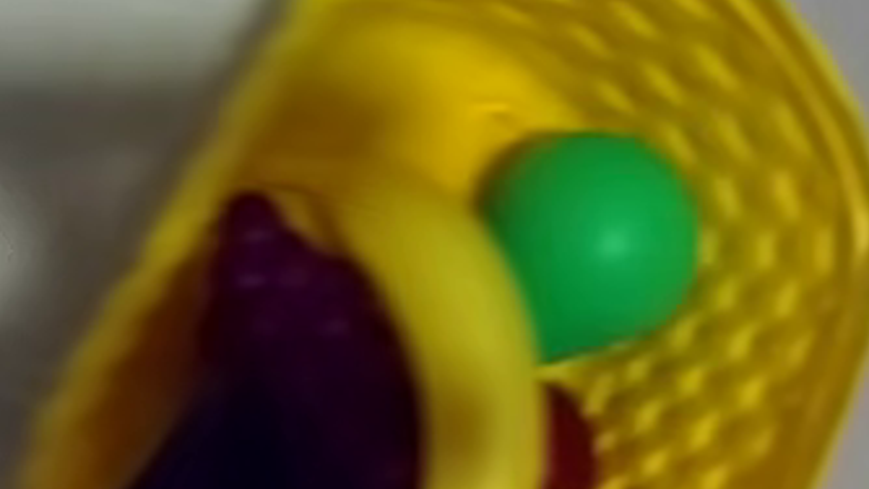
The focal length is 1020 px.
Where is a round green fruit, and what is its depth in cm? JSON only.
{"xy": [591, 235], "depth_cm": 25.7}
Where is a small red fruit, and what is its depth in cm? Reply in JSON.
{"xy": [571, 453], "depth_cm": 26.9}
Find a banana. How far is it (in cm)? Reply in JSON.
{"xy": [459, 344], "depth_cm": 23.9}
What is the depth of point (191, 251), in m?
0.181
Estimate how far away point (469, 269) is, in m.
0.243
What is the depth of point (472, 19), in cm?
29.7
